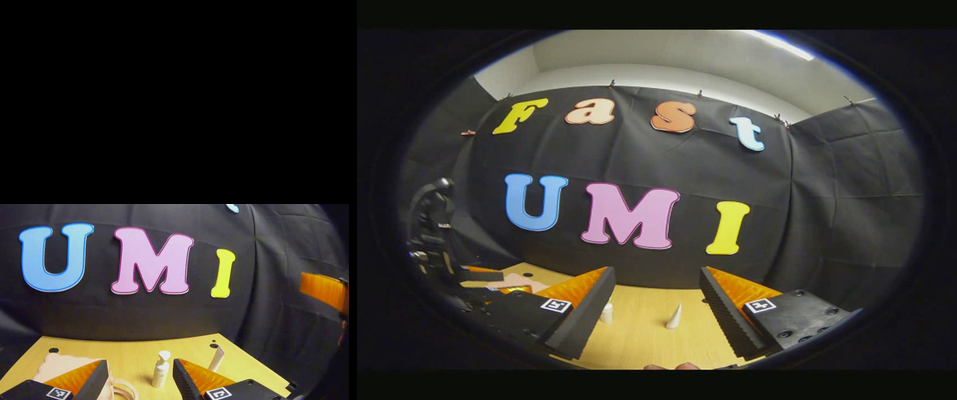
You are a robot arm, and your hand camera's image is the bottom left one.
[request] i need the depth for the table at pixel <140, 351>
Tell me briefly.
[reply] 64.3 centimetres from the camera.
[request] The white pump bottle at pixel <160, 371> and the spot at <130, 319>: which of them is farther from the lens? Tell me briefly.
[reply] It would be the spot at <130, 319>.
[request] How much farther from the viewer is the spot at <37, 248> than the spot at <88, 395>? Tell me briefly.
[reply] The spot at <37, 248> is 25.9 centimetres farther back.
[request] How far is the table at pixel <140, 351> to the white pump bottle at pixel <160, 371>? Tell me briefly.
[reply] They're about 28.7 centimetres apart.
[request] How far is the spot at <250, 283> from me, looking through this camera? Tell me briefly.
[reply] The spot at <250, 283> sits about 87.7 centimetres away.
[request] What's the range from the camera to the spot at <204, 292>? Tell me briefly.
[reply] About 73.9 centimetres from the camera.
[request] Tell me how much more distant the spot at <227, 265> is than the spot at <80, 306>. Tell me briefly.
[reply] My estimate is 23.3 centimetres.
[request] What distance is there between the spot at <204, 292> and the spot at <227, 265>? Tell me briefly.
[reply] Best guess: 22.7 centimetres.
